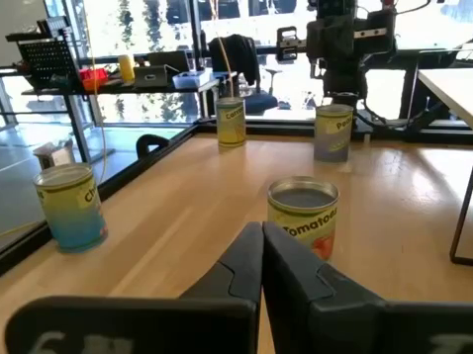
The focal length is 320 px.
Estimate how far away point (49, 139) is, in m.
3.590
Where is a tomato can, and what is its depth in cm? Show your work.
Location: (304, 214)
Opposite edges: (268, 212), (336, 220)
Size in the image = sqrt((336 - 268)^2 + (220 - 212)^2) = 68 px
True size ≈ 6.3 cm
Depth = focal length * true size / size in the image = 320 * 6.3 / 68 = 29.6 cm
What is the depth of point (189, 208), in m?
0.489
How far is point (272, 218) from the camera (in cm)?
30.5
